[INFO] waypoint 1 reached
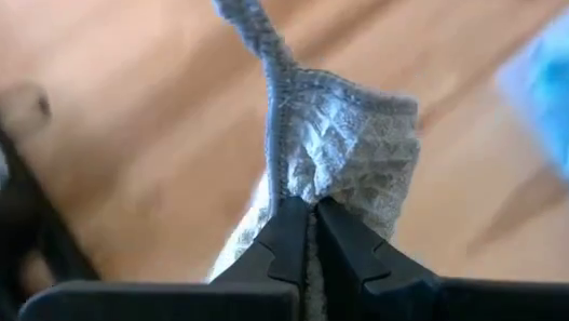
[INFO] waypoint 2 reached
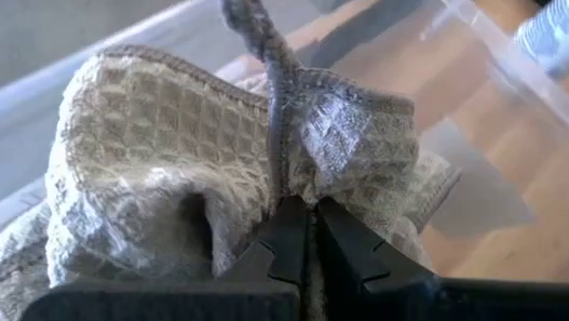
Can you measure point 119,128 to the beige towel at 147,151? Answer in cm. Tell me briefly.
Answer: Around 1.0 cm.
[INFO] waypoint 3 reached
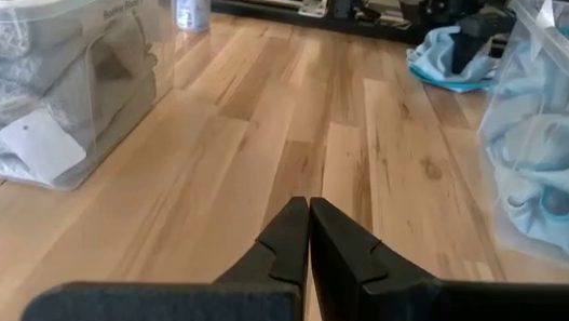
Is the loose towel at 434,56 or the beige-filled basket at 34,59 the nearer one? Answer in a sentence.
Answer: The beige-filled basket is the nearer one.
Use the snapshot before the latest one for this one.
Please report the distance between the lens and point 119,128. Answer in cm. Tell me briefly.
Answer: Somewhere near 9.9 cm.
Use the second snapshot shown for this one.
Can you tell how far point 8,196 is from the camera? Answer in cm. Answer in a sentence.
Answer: I'd say 20.6 cm.
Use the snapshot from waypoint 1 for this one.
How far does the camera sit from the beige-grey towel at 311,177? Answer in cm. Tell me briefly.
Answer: Roughly 10.5 cm.
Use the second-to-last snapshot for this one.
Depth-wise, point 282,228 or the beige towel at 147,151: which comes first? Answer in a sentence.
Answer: The nearer one is point 282,228.
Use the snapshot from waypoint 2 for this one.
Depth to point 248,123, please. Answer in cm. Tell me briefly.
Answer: Roughly 11.7 cm from the viewpoint.
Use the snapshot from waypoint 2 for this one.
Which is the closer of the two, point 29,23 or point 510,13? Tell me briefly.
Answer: Looks like point 510,13.
